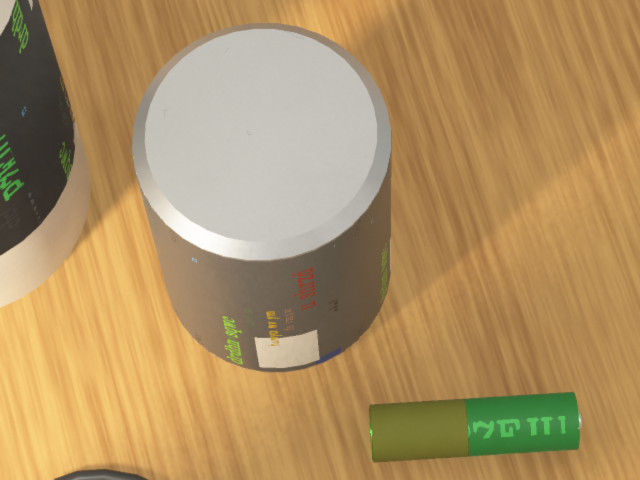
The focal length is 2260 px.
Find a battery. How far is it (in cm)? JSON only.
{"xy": [474, 427], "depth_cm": 70.3}
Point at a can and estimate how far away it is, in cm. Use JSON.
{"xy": [268, 194], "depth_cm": 63.4}
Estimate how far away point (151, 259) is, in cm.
74.6
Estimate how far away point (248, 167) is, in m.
0.637
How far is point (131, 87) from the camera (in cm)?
76.9
